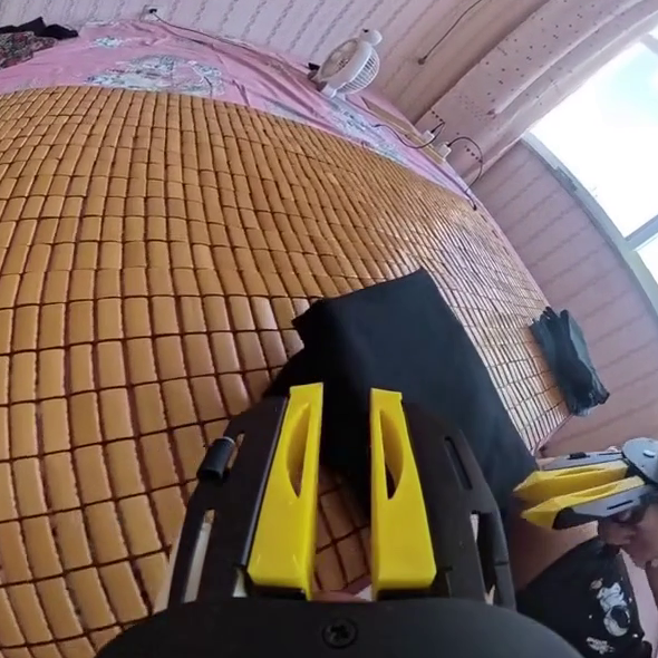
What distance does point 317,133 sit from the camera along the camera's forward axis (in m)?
0.819

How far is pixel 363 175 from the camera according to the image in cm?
78.8

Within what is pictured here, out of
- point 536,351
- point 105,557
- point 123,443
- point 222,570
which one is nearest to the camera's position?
point 222,570

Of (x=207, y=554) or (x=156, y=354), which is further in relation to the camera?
(x=156, y=354)

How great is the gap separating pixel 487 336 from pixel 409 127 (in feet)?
5.017

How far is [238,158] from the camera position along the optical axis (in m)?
0.546

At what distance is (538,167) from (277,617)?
2.446 meters

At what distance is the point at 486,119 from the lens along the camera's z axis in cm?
180.5

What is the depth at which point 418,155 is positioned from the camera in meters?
1.305

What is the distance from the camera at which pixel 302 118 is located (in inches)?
33.43

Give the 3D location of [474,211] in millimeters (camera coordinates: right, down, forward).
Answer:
(620, -536, 1254)

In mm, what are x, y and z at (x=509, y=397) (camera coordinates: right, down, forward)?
(365, 128, 560)

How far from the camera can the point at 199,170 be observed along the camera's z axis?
1.572 ft

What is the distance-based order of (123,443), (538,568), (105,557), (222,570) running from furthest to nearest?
1. (538,568)
2. (123,443)
3. (105,557)
4. (222,570)

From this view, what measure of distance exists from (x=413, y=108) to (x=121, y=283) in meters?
2.648

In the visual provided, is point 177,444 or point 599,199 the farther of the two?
point 599,199

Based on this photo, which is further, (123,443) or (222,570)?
(123,443)

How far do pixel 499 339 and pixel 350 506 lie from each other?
1.905 feet

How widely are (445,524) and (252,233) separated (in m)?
0.452

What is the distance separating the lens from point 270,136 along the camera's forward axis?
66.8 cm

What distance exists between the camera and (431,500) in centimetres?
6.9

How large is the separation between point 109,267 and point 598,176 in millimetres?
2504

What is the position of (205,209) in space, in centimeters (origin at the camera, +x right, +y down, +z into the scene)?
(-17.9, -17.9, 43.2)
